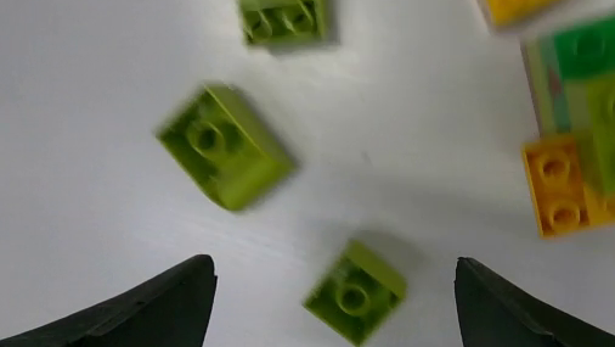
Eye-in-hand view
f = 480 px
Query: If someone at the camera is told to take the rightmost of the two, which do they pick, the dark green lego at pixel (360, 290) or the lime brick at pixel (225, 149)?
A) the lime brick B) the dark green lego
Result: B) the dark green lego
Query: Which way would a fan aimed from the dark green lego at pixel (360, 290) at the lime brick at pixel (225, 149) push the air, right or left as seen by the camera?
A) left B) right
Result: A) left
